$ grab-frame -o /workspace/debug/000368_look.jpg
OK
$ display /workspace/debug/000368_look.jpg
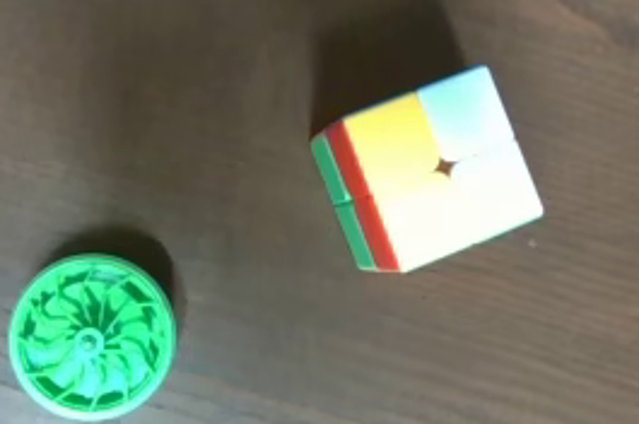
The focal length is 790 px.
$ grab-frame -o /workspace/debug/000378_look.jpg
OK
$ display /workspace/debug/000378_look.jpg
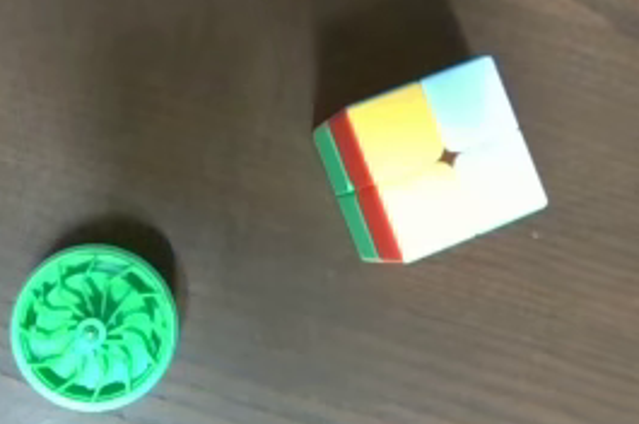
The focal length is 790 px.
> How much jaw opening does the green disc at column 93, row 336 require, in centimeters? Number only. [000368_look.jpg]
5.1
